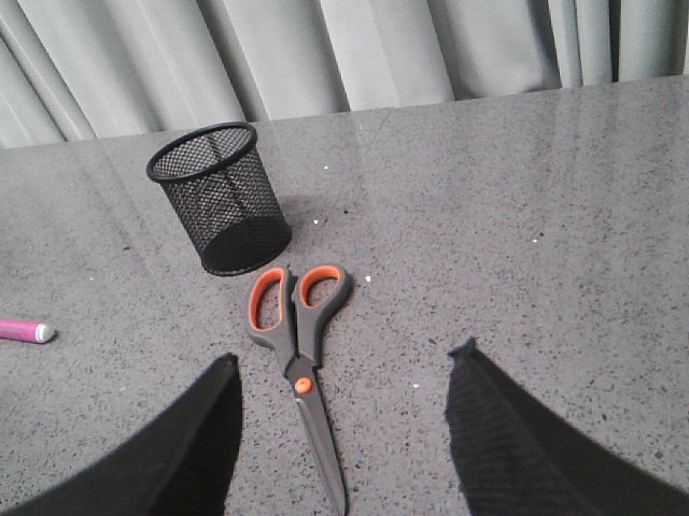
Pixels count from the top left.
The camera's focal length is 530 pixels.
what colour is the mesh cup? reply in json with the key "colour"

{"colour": "black"}

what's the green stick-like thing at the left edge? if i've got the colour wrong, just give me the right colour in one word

pink

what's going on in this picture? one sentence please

a pair of scissors and a mesh cup sit on a speckled grey surface, with part of a pink stick-like item at the left, a pale curtain behind and dark gripper fingers at the bottom.

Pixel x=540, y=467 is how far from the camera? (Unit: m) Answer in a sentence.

The range from the camera to pixel x=540, y=467 is 0.070m.

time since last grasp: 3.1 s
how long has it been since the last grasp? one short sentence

it's been 3.1 s since the last grasp.

